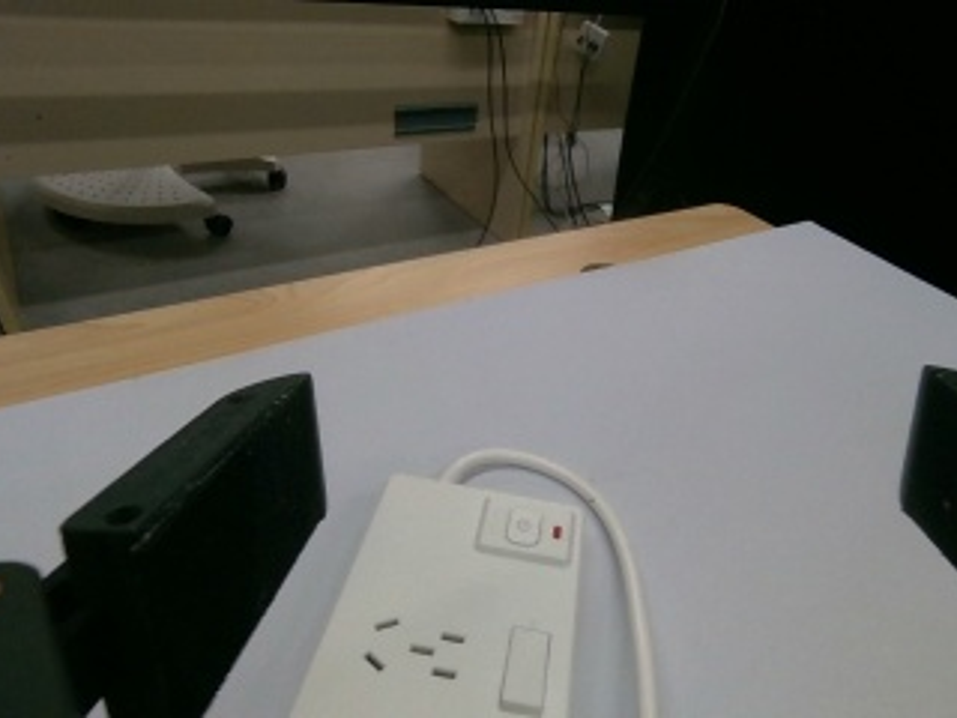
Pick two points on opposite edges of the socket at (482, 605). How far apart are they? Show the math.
Actual size ≈ 8.5 cm
Endpoints: (338, 595), (574, 612)
Apparent size = √((574 - 338)² + (612 - 595)²) = 237 px
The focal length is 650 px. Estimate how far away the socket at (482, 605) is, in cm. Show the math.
Distance from the camera = focal length × actual size / apparent size = 650 × 8.5 / 237 = 23.3 cm
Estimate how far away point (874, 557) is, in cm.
31.2
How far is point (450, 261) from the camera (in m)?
0.524
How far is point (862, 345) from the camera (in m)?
0.474
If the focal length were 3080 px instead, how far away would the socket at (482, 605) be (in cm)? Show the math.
Distance from the camera = focal length × actual size / apparent size = 3080 × 8.5 / 237 = 110.5 cm
